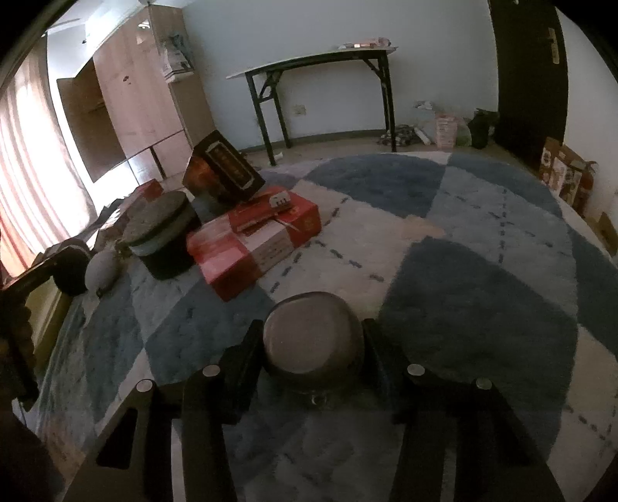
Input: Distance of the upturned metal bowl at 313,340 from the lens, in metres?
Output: 0.094 m
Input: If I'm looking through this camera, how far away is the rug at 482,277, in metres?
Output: 0.125 m
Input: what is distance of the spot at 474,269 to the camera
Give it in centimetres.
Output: 13.1 cm
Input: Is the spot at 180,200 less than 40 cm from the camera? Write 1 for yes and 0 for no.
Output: 1
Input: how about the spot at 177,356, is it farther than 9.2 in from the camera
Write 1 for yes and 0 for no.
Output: 0
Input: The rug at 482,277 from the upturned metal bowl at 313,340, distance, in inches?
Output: 4.5 in
